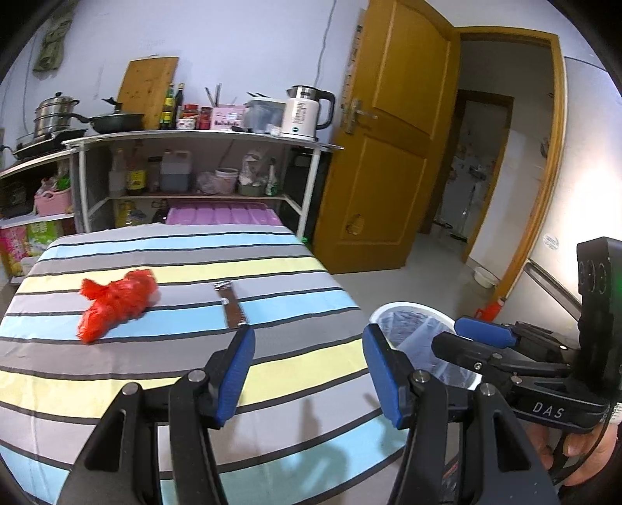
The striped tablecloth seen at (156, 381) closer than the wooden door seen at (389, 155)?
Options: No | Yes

Yes

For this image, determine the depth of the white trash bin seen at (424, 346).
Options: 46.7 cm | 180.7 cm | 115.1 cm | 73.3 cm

46.7 cm

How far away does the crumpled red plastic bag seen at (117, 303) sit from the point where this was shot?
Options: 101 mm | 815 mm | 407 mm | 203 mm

203 mm

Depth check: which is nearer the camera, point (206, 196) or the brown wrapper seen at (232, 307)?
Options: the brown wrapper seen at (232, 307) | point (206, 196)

the brown wrapper seen at (232, 307)

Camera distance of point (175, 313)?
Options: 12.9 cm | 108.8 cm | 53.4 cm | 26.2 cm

26.2 cm

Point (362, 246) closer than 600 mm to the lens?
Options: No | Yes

No

